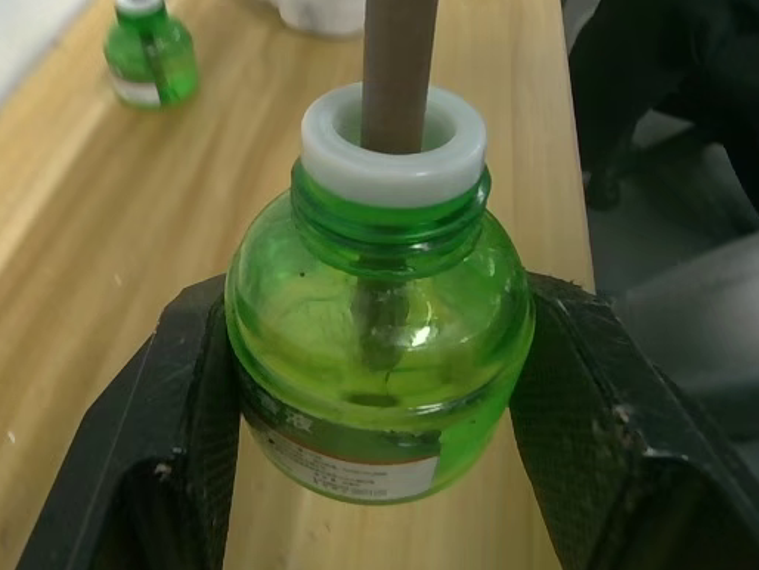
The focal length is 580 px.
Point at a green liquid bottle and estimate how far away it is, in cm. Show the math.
Position in the image: (149, 46)
Edge pixels: (105, 54), (190, 37)
Apparent size = sqrt((190 - 105)^2 + (54 - 37)^2) = 87 px
Physical size: about 4.2 cm
Distance from the camera = focal length * physical size / apparent size = 580 * 4.2 / 87 = 28.0 cm
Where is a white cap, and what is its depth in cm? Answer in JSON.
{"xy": [130, 5], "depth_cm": 26.9}
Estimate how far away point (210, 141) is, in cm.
27.9
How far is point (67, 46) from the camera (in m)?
0.33
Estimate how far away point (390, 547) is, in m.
0.17
